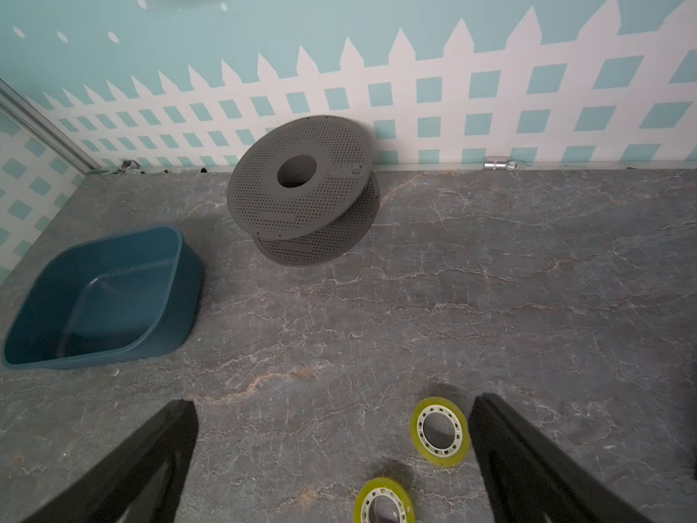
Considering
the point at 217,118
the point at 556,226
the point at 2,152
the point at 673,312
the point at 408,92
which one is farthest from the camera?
the point at 2,152

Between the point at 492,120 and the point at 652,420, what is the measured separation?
1.028ft

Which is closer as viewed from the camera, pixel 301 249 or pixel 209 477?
pixel 209 477

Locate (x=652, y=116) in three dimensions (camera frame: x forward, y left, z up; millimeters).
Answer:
(332, -327, 146)

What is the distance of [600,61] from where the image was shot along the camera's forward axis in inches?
11.82

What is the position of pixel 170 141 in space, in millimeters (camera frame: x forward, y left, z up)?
(550, 347, 218)

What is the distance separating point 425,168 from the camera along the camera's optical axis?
1.459 feet

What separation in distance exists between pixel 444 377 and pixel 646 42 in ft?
1.128

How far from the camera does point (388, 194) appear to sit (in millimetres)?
410

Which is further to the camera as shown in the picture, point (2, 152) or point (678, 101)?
point (2, 152)

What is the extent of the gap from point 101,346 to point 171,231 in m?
0.188

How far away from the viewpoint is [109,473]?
0.063 metres

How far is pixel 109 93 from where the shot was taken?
0.482 meters

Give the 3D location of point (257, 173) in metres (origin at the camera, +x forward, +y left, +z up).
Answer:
(0.393, 0.125, 0.113)

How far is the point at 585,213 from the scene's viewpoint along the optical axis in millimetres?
336

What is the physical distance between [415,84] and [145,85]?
42.6 cm

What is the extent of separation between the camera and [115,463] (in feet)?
0.214

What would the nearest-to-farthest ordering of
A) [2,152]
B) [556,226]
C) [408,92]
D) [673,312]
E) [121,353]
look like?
1. [673,312]
2. [121,353]
3. [556,226]
4. [408,92]
5. [2,152]

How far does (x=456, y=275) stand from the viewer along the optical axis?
335 millimetres

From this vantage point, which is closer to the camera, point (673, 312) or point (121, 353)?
point (673, 312)

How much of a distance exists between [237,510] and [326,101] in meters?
0.446

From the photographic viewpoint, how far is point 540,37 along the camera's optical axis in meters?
0.294

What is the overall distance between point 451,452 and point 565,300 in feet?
0.573
